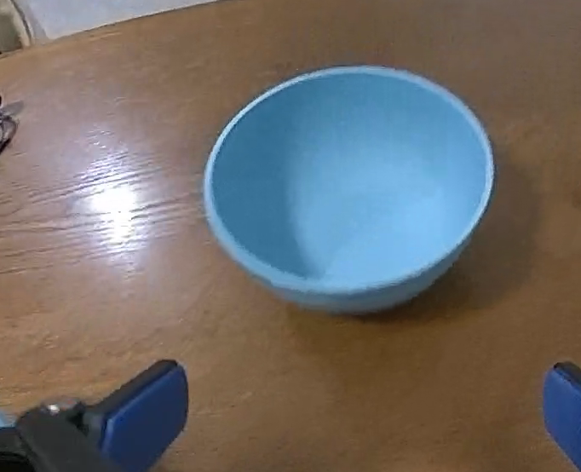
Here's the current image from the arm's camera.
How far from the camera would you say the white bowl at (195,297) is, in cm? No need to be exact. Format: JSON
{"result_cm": null}
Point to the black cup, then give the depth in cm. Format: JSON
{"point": null, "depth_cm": null}
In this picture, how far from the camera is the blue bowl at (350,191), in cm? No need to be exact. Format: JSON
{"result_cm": 39}
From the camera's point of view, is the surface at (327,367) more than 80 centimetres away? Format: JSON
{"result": false}
